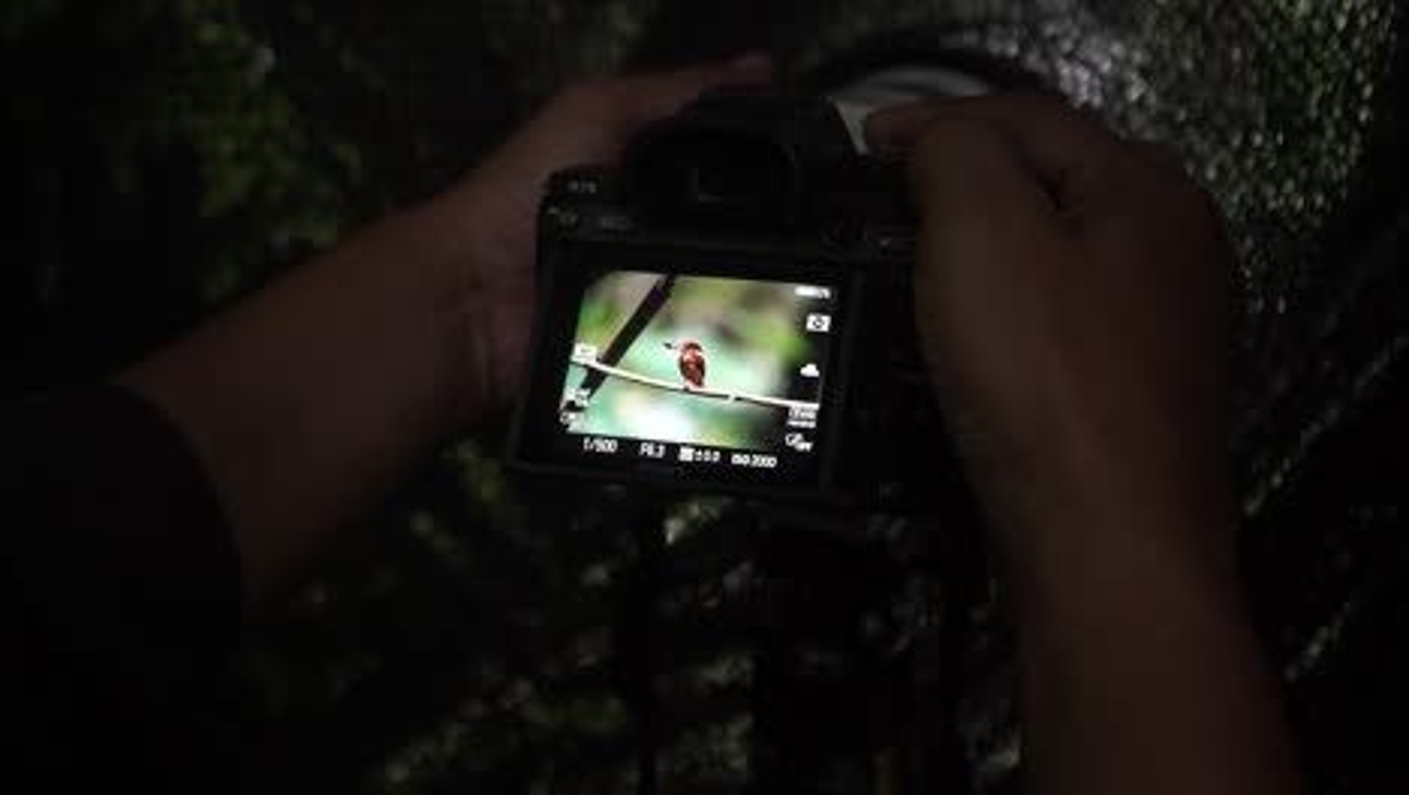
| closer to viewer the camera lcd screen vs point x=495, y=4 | The camera lcd screen |
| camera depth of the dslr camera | 55.6cm |
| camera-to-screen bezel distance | 55.9cm |
